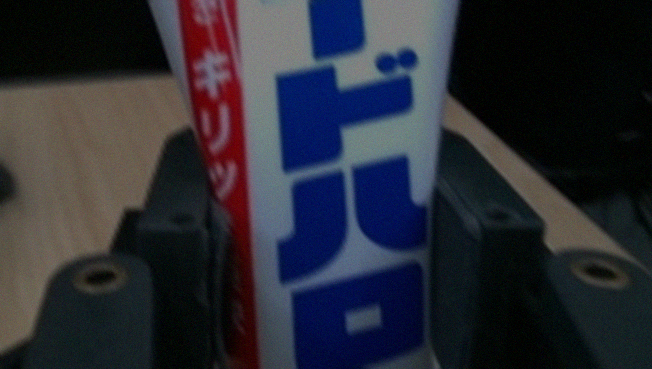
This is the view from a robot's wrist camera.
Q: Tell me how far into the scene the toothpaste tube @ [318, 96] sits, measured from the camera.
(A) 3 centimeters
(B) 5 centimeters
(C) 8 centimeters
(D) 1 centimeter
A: C
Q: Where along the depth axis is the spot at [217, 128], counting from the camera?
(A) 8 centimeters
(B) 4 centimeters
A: A
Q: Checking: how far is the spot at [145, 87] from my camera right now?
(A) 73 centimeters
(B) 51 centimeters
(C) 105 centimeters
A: B
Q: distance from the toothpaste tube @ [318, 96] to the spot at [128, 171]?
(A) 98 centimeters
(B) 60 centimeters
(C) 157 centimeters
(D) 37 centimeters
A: D
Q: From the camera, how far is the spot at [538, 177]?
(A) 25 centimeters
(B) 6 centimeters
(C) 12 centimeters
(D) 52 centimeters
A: D
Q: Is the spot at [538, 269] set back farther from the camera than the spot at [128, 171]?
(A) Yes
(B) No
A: B
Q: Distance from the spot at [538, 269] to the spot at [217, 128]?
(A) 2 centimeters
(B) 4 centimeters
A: B
